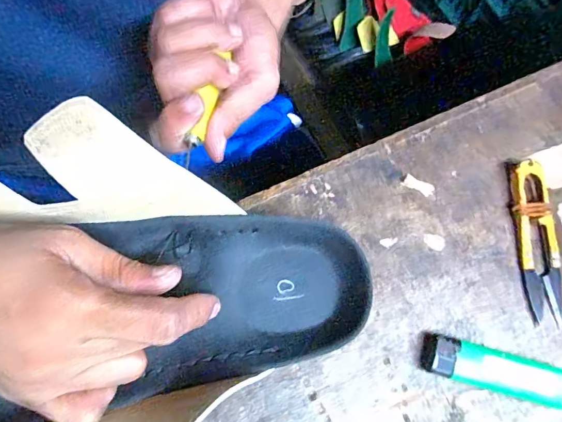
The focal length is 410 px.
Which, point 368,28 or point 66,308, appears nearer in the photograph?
point 66,308

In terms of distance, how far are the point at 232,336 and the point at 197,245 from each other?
0.054 m

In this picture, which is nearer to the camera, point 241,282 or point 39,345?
point 39,345

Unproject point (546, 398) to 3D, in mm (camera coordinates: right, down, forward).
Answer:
(149, 106, 230)

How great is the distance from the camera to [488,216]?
0.270 metres

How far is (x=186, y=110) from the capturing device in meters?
0.235

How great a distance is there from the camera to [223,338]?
21.3 centimetres

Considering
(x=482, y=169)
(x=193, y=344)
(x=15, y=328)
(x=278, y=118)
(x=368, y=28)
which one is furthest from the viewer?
(x=368, y=28)

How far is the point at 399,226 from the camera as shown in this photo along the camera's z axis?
0.865 feet

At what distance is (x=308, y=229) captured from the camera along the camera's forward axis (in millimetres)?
231

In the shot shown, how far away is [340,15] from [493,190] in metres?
0.604

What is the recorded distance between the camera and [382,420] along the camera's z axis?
0.226 metres

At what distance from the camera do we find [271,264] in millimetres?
231

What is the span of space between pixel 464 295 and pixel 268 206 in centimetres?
13.3

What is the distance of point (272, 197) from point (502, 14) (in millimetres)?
682

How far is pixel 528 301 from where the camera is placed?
255mm

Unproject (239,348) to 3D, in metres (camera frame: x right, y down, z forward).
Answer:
(-0.022, 0.074, 0.211)

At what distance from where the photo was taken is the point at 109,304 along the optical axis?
0.166 metres

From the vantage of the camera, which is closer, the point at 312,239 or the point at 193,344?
the point at 193,344

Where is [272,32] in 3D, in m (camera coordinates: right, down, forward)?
(-0.007, -0.116, 0.282)

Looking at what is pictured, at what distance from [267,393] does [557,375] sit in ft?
0.542

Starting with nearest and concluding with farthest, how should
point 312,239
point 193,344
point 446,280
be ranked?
point 193,344, point 312,239, point 446,280

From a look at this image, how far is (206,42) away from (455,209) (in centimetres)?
18.7
